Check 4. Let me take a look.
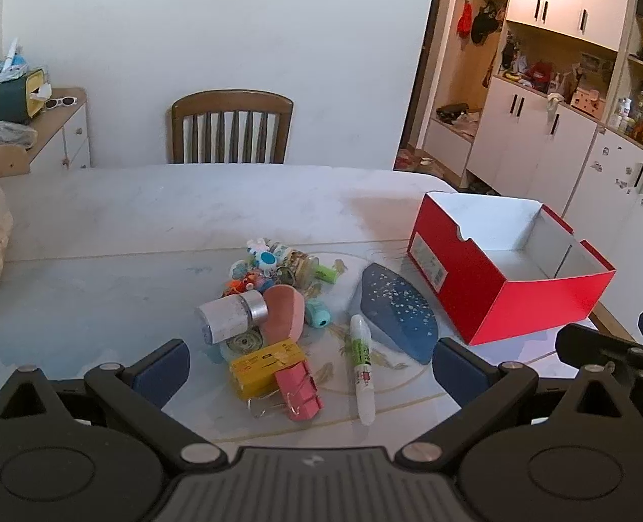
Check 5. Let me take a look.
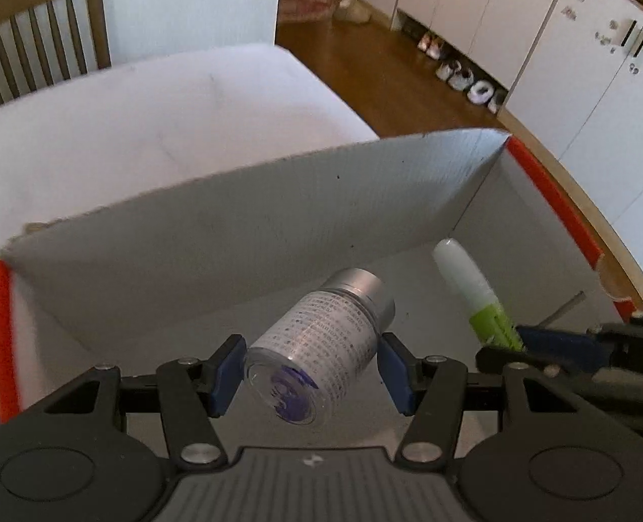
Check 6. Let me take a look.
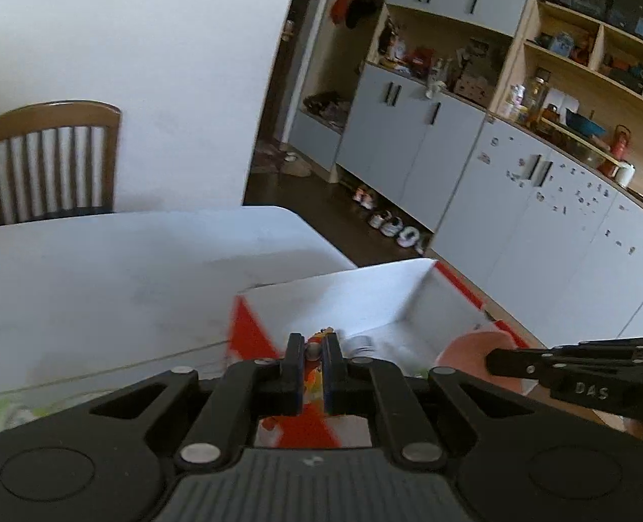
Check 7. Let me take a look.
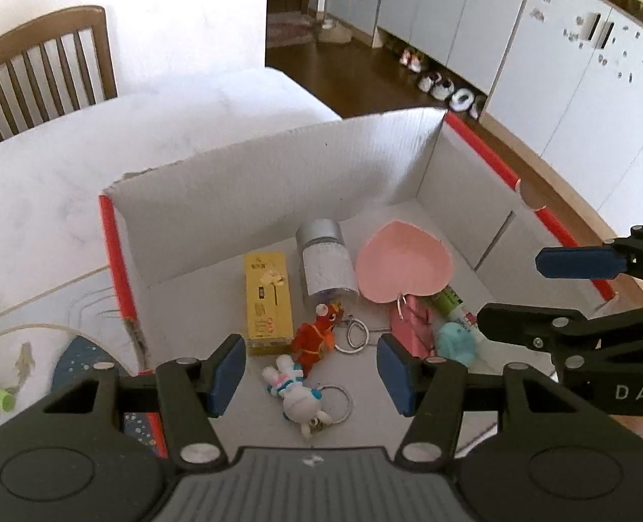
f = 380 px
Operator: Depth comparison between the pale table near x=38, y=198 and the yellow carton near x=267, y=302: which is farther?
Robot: pale table
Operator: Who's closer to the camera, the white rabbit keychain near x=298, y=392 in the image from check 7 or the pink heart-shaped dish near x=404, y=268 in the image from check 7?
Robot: white rabbit keychain
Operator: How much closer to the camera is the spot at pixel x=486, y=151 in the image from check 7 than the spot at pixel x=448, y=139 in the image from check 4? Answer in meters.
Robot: 2.688
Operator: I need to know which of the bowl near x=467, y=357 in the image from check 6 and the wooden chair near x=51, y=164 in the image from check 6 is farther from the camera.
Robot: wooden chair
